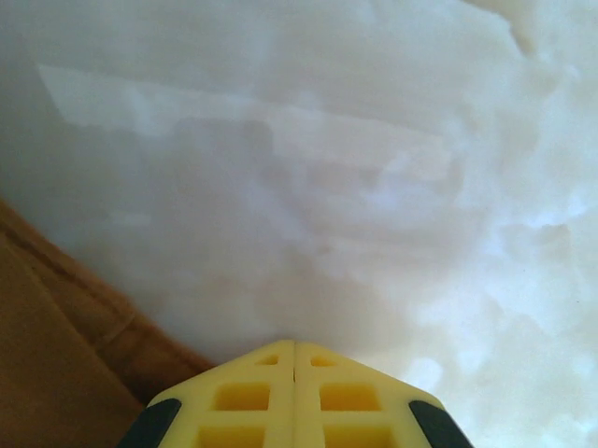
**Question:** What is the true 3D distance from the surface at (317, 149) to the surface at (142, 188)? Use centimetres. Reply in plain English.
**Answer:** Roughly 4.0 centimeters.

**Question:** Estimate the distance from the camera to the surface at (302, 251). Use centimetres. Reply in plain English.
**Answer:** It's 9.1 centimeters away.

**Question:** So how far is the surface at (533, 299) from the surface at (147, 170)? Use centimetres. Reply in plain English.
**Answer:** ~11.3 centimeters

**Question:** Looking at this photo, what's the depth of the surface at (318, 313)? Use centimetres. Reply in plain English.
**Answer:** 9.4 centimeters, roughly.

**Question:** Work out how far the surface at (317, 149) is from the camera's viewpoint. Use centimetres. Reply in plain English.
**Answer:** The camera is 8.7 centimeters from the surface at (317, 149).

**Question:** hey which is further back, the surface at (533, 299) or the surface at (147, 170)
Reply in plain English.
**Answer:** The surface at (533, 299) is deeper.

